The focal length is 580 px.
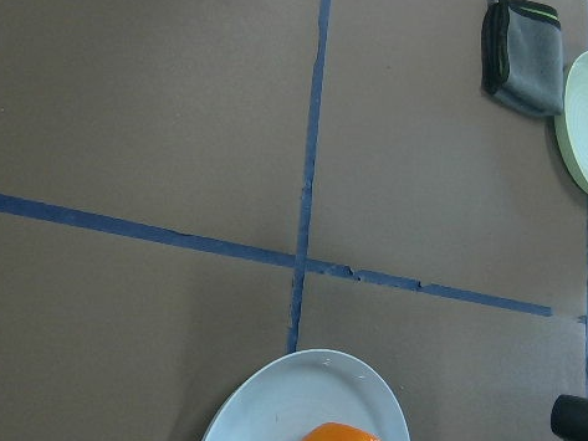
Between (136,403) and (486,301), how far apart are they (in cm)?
34.4

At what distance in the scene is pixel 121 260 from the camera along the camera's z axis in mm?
361

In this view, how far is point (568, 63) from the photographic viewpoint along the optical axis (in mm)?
690

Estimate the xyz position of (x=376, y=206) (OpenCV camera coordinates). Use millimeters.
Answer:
(69, -12, 485)

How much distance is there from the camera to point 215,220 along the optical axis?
40.1 centimetres

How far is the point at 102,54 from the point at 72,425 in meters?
0.226

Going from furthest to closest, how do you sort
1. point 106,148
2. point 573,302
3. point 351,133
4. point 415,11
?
point 573,302 → point 415,11 → point 351,133 → point 106,148

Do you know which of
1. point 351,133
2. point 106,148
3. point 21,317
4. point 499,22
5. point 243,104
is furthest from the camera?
point 499,22

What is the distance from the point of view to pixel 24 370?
12.75 inches

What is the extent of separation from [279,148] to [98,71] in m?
0.138

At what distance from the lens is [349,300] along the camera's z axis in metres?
0.459

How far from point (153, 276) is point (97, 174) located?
73 millimetres

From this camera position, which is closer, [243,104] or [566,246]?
[243,104]

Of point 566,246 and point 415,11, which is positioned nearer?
point 415,11

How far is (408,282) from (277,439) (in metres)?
0.174

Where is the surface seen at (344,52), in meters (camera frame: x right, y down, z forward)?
(0.043, -0.141, 0.485)

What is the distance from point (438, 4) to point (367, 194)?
0.220 metres

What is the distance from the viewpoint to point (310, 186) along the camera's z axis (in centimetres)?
44.9

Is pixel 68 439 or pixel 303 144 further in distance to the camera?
pixel 303 144

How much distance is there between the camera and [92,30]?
367 millimetres

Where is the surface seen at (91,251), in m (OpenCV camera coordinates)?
(-0.122, 0.019, 0.351)

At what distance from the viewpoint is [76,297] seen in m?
0.344

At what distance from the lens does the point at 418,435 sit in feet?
1.586
